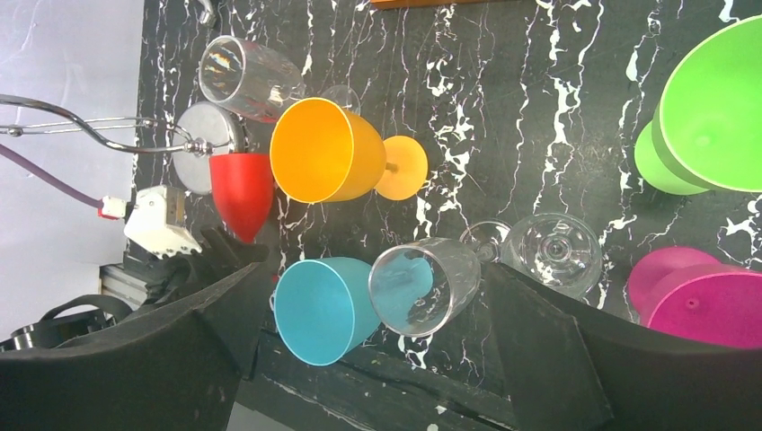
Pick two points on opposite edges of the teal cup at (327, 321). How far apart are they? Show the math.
Physical size ≈ 8.4 cm
Opposite edges: (317, 259), (334, 362)
Apparent size = √((334 − 317)² + (362 − 259)²) = 104 px
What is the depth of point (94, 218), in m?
0.734
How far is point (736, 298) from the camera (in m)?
0.207
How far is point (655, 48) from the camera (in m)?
0.336
